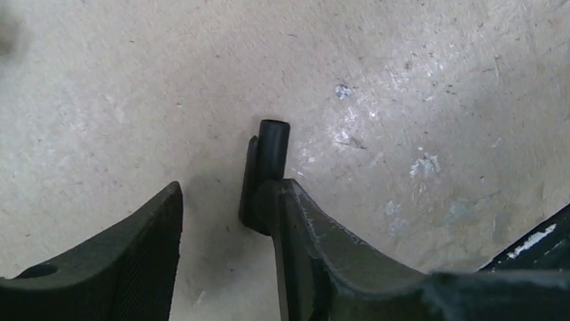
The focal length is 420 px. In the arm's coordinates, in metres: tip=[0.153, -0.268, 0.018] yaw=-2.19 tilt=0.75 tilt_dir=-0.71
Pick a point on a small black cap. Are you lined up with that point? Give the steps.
Small black cap: at (273, 157)
Going straight down, the gripper lands at: (233, 178)
Offset right in the picture ~ 0.014 m
Offset up in the picture ~ 0.008 m
Picture right, in the arm's axes = (cos(yaw), sin(yaw)) = (cos(-2.19), sin(-2.19)) = (-0.580, -0.814)
Picture up, in the arm's axes = (-sin(yaw), cos(yaw)) = (0.814, -0.580)
Move = offset right * picture right + offset up * picture up = 0.014 * (-0.580, -0.814) + 0.008 * (0.814, -0.580) = (-0.002, -0.016) m
Goal = tip + move = (0.153, -0.268) + (-0.002, -0.016) = (0.151, -0.284) m
Length of the move = sqrt((-0.002)**2 + (-0.016)**2) = 0.016 m
Lined up (within 0.02 m)? 0.016 < 0.02, so yes
